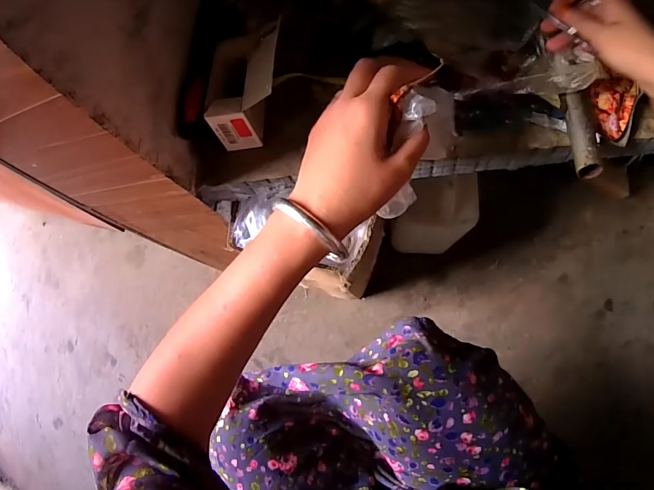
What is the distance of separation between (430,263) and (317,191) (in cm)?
57.3

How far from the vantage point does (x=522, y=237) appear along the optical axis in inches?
30.88

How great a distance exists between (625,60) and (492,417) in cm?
37.6

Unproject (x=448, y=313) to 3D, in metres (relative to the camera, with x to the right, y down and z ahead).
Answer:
(0.235, 0.140, 0.779)

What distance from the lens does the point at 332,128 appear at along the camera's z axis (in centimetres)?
28.5

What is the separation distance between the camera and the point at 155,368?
0.29 metres

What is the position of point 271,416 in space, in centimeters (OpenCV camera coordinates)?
(-7.4, 21.7, 48.4)

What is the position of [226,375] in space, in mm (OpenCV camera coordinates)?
(-79, 101, 297)

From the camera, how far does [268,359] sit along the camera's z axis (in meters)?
0.84

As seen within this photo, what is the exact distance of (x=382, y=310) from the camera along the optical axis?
0.81m

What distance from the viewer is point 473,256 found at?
31.36 inches

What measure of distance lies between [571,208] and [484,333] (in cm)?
33.1

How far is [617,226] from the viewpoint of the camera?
73.5cm

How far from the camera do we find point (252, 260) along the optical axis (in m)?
0.28

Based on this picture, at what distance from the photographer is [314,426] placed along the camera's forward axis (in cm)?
50.8

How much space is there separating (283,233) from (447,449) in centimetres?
30.3

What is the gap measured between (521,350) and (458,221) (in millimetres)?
340

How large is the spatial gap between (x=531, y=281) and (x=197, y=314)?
691 mm
